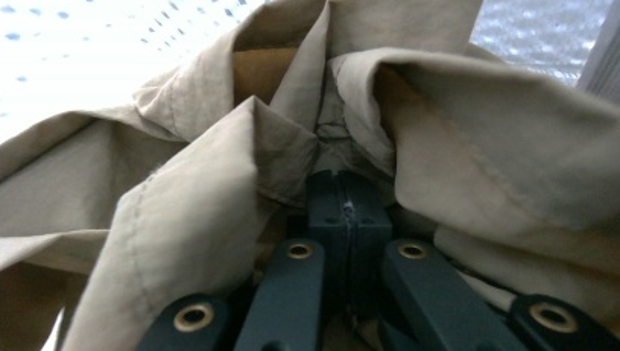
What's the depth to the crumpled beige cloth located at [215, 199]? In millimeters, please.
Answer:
64 millimeters
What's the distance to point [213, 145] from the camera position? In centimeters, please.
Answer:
7.5 centimeters
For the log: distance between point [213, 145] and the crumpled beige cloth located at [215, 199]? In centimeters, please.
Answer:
1.7 centimeters
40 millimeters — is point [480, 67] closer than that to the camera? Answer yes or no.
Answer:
no
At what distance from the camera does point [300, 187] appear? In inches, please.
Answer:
4.0 inches
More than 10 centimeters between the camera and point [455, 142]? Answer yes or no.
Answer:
no
